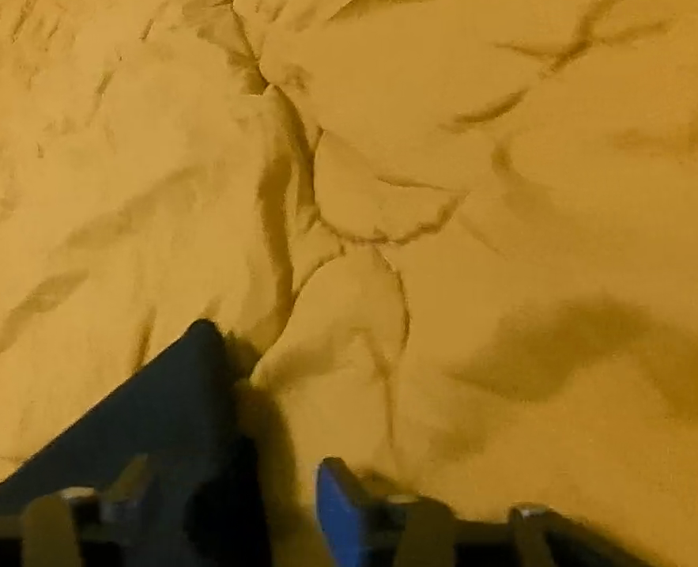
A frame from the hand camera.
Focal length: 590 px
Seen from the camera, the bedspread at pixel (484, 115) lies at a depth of 19 cm.
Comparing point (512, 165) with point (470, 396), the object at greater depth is point (512, 165).
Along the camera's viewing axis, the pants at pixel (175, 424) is 16 cm out.
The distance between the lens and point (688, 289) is 12 cm.
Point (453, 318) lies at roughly 16 cm from the camera.
